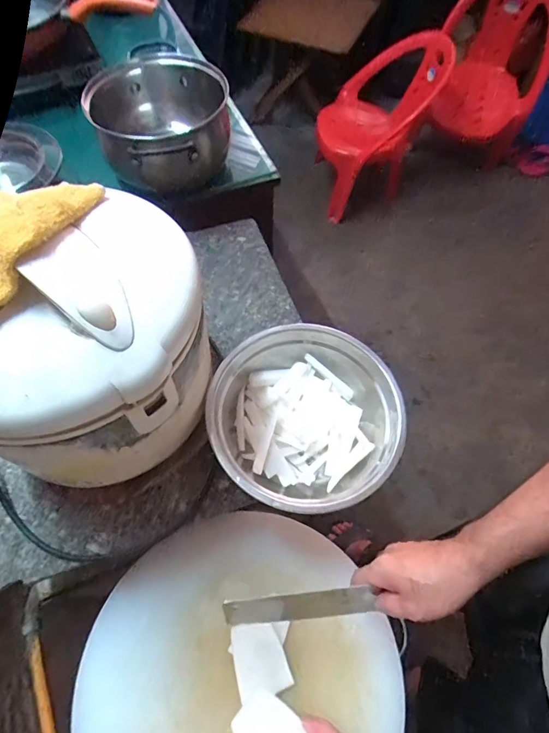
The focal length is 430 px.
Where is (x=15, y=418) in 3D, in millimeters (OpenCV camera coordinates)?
(-194, 38, 320)

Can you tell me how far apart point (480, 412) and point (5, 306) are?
1460mm

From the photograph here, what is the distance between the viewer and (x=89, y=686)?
469mm

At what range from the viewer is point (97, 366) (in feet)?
1.075

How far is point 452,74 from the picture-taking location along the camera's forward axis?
1496 mm

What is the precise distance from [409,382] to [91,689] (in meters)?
1.236

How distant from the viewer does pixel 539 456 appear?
1369mm

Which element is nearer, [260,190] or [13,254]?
[13,254]

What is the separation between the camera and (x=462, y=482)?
1.331 m

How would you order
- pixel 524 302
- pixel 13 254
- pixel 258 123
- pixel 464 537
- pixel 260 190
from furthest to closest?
pixel 258 123
pixel 524 302
pixel 260 190
pixel 464 537
pixel 13 254

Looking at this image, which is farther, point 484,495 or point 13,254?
point 484,495

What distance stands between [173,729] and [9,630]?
246 mm

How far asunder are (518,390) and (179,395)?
147.6 centimetres

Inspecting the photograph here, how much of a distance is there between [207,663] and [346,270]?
1566 millimetres

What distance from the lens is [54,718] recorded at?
0.544 metres

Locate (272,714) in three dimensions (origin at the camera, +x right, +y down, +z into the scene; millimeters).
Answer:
(-2, 368, 453)

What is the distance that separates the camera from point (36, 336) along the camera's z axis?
332mm

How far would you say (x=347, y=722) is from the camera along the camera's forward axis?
1.552 feet

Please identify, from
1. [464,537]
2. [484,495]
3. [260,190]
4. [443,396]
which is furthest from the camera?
[443,396]

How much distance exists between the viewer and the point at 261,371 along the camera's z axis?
579 mm

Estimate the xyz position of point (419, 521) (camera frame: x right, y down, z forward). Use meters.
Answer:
(0.415, 0.443, 1.223)

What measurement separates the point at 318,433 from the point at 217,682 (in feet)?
1.032

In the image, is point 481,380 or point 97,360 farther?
point 481,380
